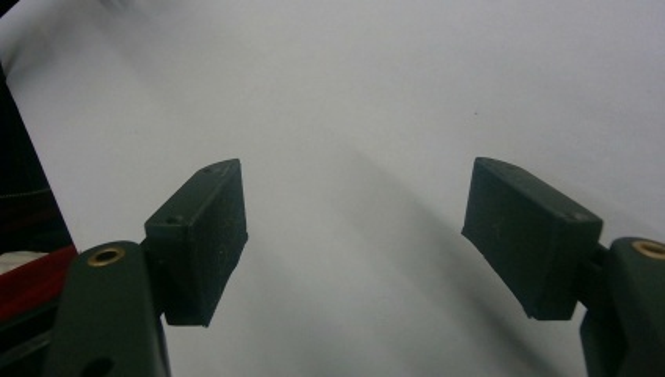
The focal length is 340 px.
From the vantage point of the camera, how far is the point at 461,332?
115 millimetres

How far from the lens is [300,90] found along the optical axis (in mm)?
191

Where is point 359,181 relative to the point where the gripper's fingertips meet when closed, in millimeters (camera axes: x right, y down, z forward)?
(4, -10, 41)

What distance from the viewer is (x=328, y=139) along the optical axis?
0.170m

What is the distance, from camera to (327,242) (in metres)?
0.147

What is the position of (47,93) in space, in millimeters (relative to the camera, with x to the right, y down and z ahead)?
(-244, -81, 290)

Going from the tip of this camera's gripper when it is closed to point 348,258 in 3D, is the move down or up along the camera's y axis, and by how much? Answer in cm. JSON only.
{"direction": "down", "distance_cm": 2.2}

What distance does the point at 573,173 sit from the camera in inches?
4.93

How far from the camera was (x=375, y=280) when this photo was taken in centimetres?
13.3

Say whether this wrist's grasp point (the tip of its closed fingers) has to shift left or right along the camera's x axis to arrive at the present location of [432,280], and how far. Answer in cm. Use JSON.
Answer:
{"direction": "right", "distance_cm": 2.8}

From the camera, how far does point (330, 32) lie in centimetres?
20.4

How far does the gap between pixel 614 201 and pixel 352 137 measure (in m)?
0.105

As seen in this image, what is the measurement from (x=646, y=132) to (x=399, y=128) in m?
0.091

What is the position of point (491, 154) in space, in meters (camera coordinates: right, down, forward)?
(0.065, -0.014, 0.139)

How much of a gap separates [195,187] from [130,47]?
0.259 meters

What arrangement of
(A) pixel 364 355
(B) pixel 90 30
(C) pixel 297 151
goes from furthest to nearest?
(B) pixel 90 30, (C) pixel 297 151, (A) pixel 364 355

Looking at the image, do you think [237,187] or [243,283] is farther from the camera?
[243,283]

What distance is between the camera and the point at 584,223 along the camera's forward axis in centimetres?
6.6

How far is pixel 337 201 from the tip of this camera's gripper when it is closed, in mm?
41

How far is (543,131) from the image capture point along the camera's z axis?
13.6cm

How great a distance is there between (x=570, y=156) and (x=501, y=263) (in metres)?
0.070

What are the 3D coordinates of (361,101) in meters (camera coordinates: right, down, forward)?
(0.015, -0.044, 0.174)

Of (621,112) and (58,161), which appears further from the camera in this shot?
(58,161)

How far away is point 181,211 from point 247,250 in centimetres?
8.7

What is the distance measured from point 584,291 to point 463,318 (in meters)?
0.055

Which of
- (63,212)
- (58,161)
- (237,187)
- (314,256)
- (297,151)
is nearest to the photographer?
(237,187)

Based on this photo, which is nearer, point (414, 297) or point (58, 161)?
point (414, 297)
